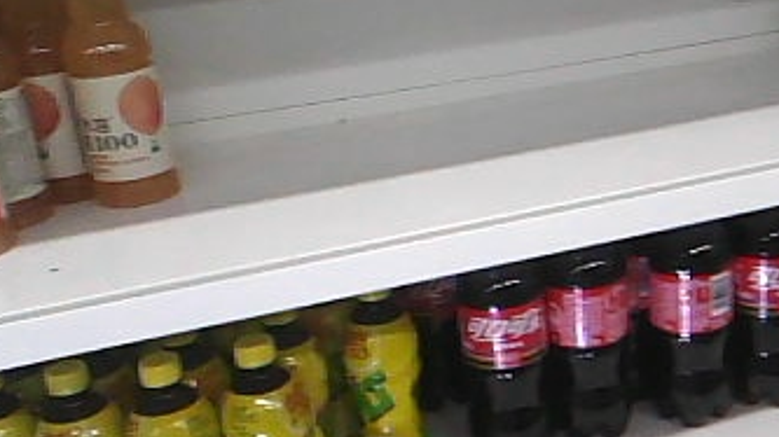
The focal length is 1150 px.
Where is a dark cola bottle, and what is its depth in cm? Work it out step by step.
Pixel: (501, 300)
Edges: (467, 368), (543, 361)
Apparent span = √((543 − 467)² + (368 − 361)²) = 76 px
True span ≈ 6.8 cm
Distance from the camera = focal length × true span ÷ apparent span = 1150 × 6.8 ÷ 76 = 102.9 cm
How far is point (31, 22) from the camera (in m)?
0.874
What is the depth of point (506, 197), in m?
0.860
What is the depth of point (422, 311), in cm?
103.6
